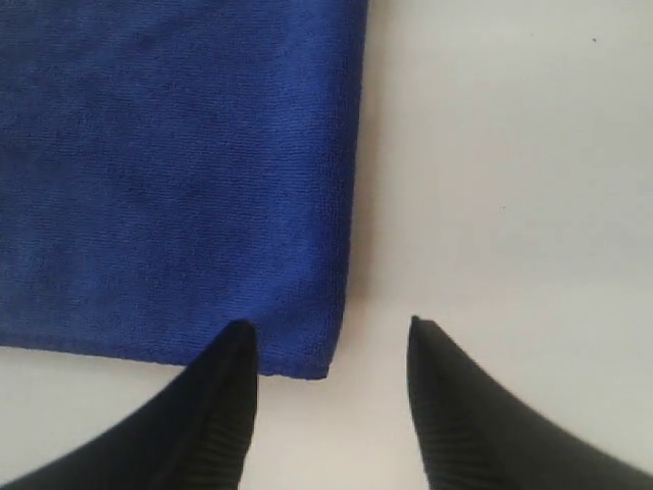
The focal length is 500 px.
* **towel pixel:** 174,163
